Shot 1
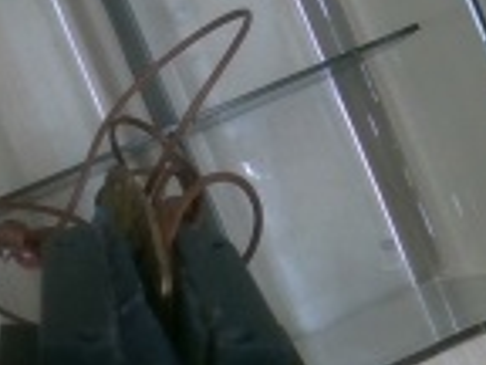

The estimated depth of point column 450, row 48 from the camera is 21.0 centimetres.
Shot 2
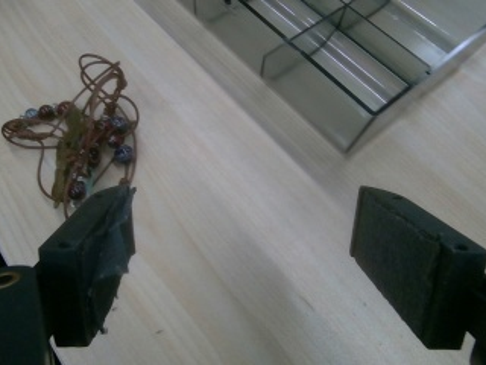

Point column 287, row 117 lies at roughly 18.5 centimetres from the camera.
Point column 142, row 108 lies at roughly 18.0 centimetres from the camera.
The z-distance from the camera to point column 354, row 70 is 20.0 centimetres.
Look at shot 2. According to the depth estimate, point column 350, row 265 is 15.6 centimetres from the camera.
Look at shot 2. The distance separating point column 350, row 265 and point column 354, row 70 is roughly 11.3 centimetres.
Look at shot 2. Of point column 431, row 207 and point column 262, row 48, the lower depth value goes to point column 431, row 207.
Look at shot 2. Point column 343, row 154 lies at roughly 17.8 centimetres from the camera.
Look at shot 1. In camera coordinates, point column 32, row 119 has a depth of 17.8 centimetres.
